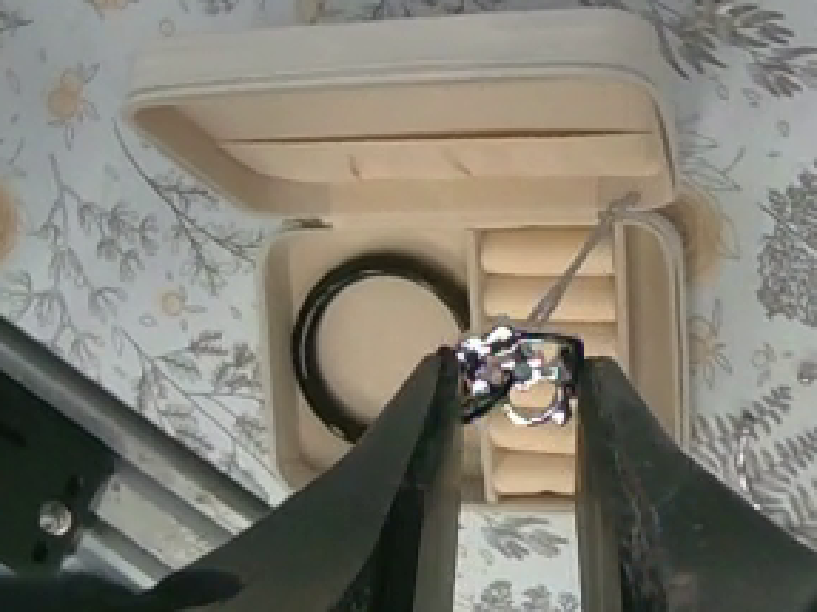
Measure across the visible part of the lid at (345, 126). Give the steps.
Real span: about 15.4 cm
Endpoints: (150, 137), (668, 108)
Apparent span = sqrt((668 - 150)^2 + (137 - 108)^2) = 519 px
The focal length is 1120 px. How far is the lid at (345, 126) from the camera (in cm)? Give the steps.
Distance from the camera = focal length * real span / apparent span = 1120 * 15.4 / 519 = 33.2 cm
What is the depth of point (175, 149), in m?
0.344
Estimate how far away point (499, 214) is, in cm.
39.0
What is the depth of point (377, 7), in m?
0.421
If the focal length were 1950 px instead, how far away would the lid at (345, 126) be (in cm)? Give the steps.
Distance from the camera = focal length * real span / apparent span = 1950 * 15.4 / 519 = 57.9 cm
